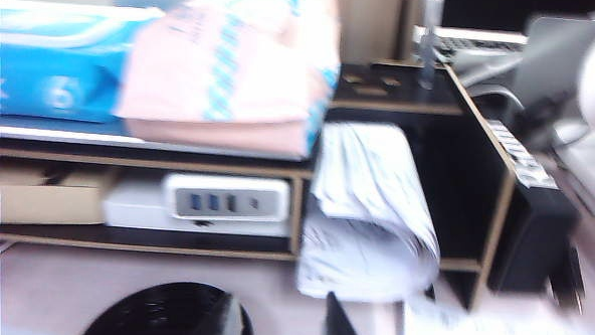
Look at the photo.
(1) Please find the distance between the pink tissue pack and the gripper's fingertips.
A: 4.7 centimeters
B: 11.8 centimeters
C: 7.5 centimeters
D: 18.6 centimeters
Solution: D
